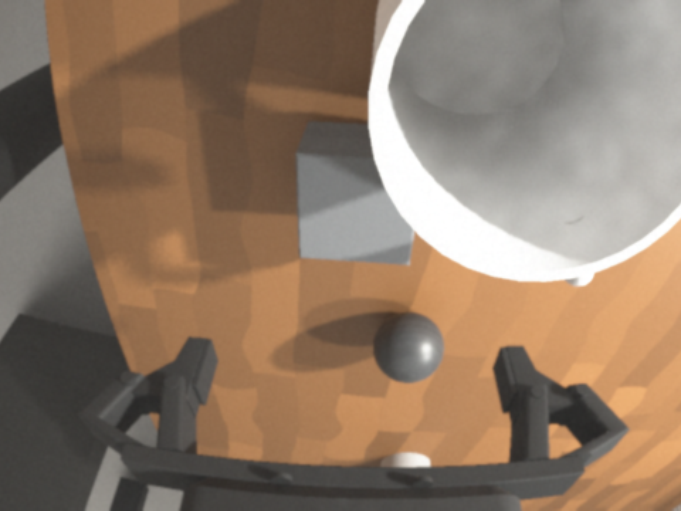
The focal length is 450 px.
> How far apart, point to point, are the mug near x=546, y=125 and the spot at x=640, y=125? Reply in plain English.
Going straight from the mug near x=546, y=125 to the spot at x=640, y=125 covers 0.050 m.
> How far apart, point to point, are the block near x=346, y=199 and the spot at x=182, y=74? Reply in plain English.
Going straight from the block near x=346, y=199 to the spot at x=182, y=74 covers 0.098 m.
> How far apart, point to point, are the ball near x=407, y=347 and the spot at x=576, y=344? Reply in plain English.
Going straight from the ball near x=407, y=347 to the spot at x=576, y=344 covers 0.137 m.
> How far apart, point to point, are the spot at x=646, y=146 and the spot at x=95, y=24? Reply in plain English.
Going straight from the spot at x=646, y=146 to the spot at x=95, y=24 covers 0.230 m.
